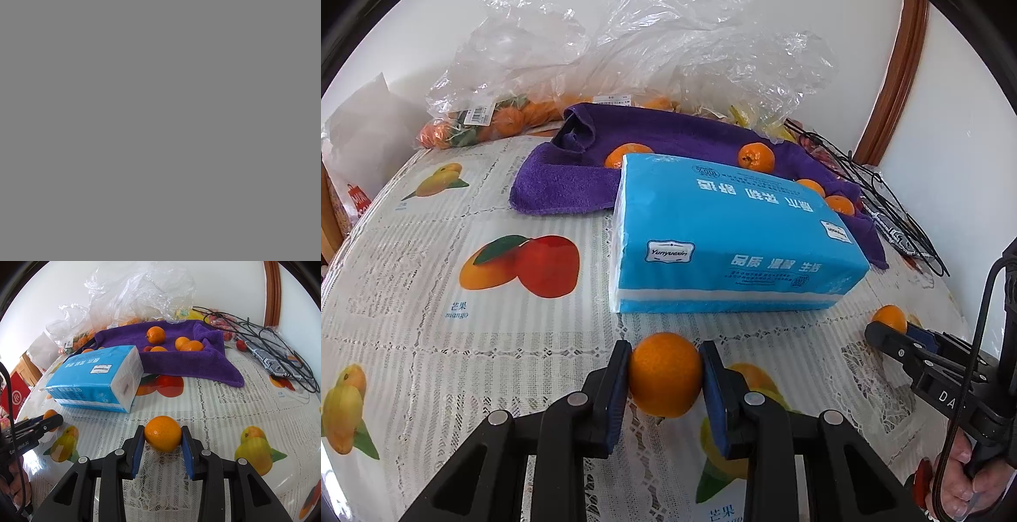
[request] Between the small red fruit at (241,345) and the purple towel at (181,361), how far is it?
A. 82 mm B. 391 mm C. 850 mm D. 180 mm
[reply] D
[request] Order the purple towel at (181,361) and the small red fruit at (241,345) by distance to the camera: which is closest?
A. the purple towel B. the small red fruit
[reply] A
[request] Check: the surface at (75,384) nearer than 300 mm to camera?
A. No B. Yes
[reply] B
